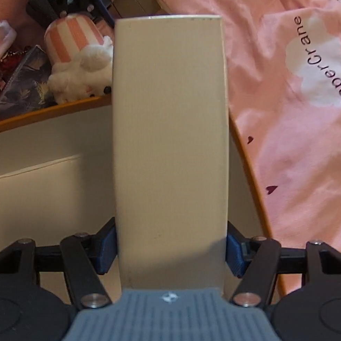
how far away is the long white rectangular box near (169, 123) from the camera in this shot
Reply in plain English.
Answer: The depth is 97 mm.
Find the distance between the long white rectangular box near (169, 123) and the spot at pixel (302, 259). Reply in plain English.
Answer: That's roughly 69 mm.
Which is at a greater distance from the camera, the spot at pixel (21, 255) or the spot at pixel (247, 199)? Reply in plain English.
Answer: The spot at pixel (247, 199).
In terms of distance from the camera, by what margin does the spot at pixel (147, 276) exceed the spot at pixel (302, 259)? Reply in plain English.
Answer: 30 mm farther.
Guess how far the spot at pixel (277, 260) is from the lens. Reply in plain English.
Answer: Looks like 77 mm.
